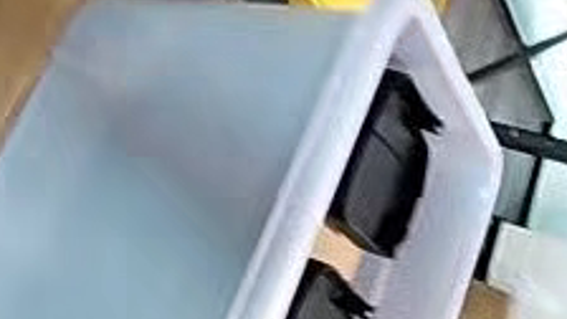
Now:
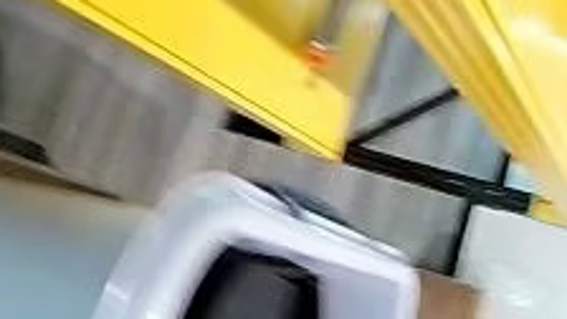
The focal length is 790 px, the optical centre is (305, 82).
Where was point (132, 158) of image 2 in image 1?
hidden
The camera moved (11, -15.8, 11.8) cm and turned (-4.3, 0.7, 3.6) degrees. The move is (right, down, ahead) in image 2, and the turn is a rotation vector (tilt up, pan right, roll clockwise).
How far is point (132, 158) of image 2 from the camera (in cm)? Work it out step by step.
Match in image 1: hidden, so can't triangulate
Depth by eye ≈ 104.7 cm
